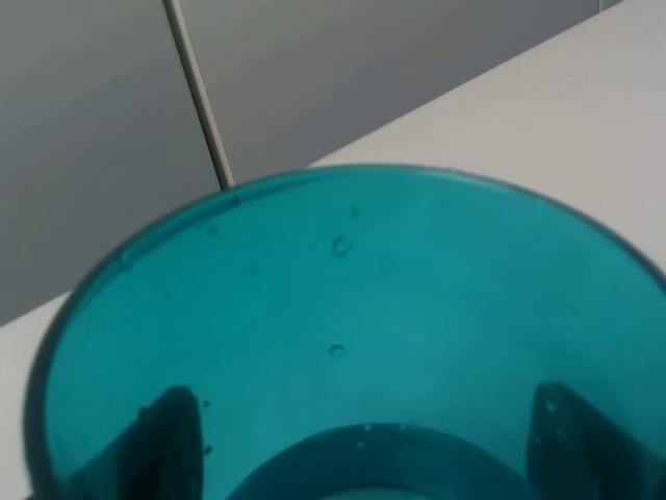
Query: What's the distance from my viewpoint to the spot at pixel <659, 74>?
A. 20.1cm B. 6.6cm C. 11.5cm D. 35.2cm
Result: D
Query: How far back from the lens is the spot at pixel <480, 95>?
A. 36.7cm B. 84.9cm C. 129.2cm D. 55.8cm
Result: A
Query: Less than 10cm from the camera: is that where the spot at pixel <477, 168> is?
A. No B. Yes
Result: A
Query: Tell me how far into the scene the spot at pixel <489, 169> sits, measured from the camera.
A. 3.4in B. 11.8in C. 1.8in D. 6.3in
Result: B
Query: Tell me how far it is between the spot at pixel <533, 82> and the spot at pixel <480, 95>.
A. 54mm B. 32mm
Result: B
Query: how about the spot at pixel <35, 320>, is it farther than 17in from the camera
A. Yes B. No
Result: B
